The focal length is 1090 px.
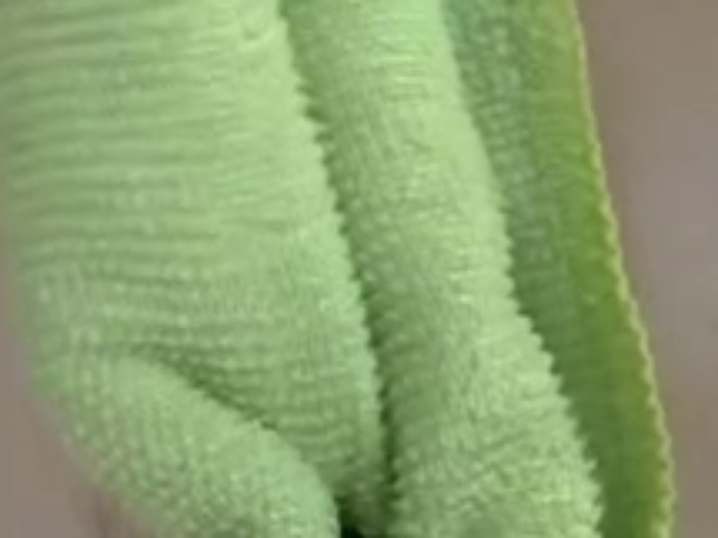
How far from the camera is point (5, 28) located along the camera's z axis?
0.368ft

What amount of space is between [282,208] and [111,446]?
0.03 meters

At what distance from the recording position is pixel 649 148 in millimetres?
106

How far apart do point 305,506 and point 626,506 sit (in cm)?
3.0

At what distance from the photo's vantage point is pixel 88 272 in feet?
0.35

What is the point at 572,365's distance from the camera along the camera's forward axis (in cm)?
10.7

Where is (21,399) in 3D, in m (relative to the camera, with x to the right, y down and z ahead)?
(-0.041, 0.015, 0.125)

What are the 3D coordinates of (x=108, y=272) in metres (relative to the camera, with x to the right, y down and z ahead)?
(-0.025, 0.000, 0.106)

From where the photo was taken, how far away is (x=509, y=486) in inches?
4.01

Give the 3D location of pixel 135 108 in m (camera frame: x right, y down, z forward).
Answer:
(-0.022, -0.016, 0.108)

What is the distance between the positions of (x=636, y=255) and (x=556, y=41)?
22 millimetres

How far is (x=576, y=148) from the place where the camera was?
0.11m

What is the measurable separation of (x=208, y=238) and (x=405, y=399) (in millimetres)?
24

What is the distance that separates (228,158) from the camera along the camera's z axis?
107 millimetres

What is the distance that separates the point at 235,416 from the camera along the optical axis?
10.3 centimetres

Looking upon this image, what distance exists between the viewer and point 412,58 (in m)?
0.11

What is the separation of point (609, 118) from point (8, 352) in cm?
7.2
